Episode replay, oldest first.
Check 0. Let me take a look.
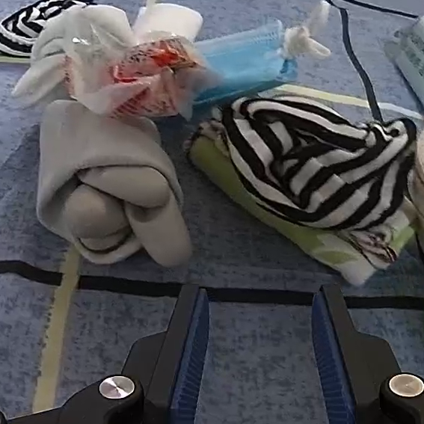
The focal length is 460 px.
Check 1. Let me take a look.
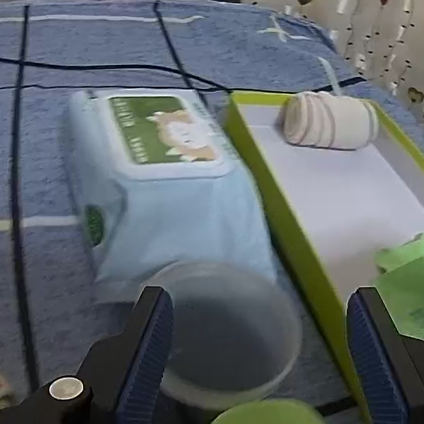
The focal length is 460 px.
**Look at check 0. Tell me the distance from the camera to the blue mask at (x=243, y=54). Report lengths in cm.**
21.4 centimetres.

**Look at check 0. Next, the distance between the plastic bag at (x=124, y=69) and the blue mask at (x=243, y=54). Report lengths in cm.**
5.9 centimetres.

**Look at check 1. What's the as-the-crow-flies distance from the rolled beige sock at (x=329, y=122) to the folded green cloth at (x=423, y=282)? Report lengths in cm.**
15.5 centimetres.

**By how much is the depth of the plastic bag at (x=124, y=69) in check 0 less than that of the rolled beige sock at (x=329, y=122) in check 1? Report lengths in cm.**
19.3 centimetres.

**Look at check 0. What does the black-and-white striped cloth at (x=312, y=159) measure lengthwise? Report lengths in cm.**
7.7 centimetres.

